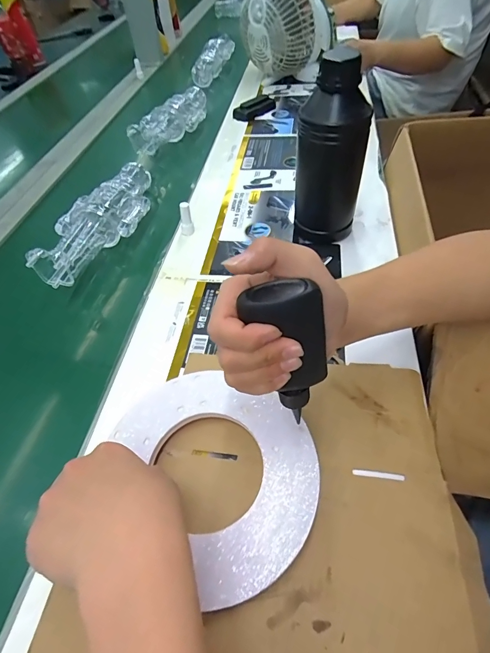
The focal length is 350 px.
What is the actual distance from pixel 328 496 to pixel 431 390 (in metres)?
0.164

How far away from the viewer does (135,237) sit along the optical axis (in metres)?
0.598

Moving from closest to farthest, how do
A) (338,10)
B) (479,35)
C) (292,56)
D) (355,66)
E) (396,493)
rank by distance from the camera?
(396,493)
(355,66)
(292,56)
(479,35)
(338,10)

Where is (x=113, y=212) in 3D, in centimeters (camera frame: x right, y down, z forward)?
(-19.6, -17.0, 52.8)

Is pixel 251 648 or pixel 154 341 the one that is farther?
pixel 154 341

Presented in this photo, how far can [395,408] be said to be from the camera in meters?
0.352

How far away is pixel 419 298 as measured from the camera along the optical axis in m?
0.294

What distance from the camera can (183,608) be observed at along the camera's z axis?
7.21 inches

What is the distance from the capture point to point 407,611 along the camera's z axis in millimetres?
262

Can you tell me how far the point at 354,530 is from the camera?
0.296 m

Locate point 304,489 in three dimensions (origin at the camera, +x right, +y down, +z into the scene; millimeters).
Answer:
(50, 137, 297)

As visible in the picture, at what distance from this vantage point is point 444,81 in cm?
108.9

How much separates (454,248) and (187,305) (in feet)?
1.003

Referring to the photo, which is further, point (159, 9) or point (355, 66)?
point (159, 9)

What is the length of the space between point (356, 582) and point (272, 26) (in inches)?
39.63

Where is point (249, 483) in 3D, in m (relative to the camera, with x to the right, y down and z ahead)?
(0.004, 0.138, 0.312)

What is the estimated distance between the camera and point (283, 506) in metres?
0.292

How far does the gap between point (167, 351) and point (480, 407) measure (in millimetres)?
347

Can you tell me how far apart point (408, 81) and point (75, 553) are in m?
1.370

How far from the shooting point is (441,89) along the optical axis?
110.4 centimetres

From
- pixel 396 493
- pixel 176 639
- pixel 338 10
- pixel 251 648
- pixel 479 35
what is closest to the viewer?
pixel 176 639

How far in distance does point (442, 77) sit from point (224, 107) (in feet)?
2.201
